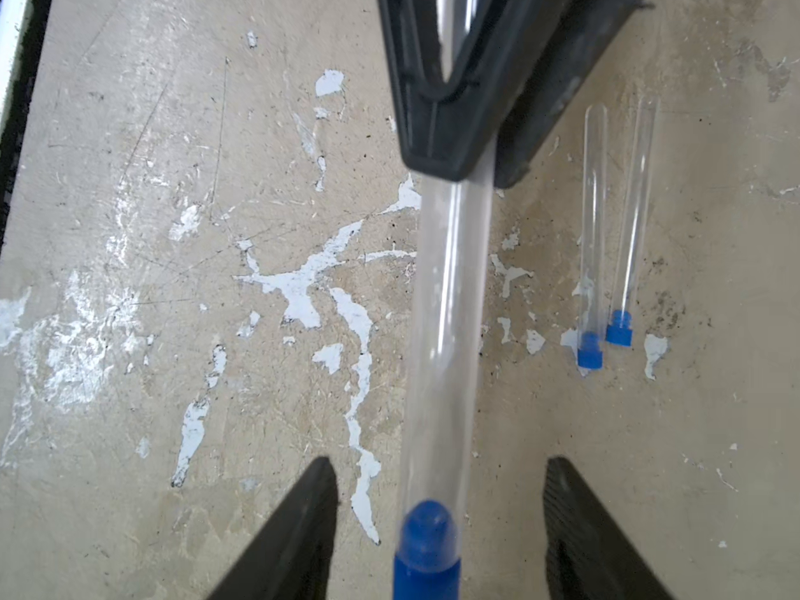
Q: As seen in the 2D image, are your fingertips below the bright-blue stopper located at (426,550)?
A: no
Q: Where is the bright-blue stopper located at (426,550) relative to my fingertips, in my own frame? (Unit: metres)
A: 0.003 metres to the left / 0.007 metres down / 0.009 metres back
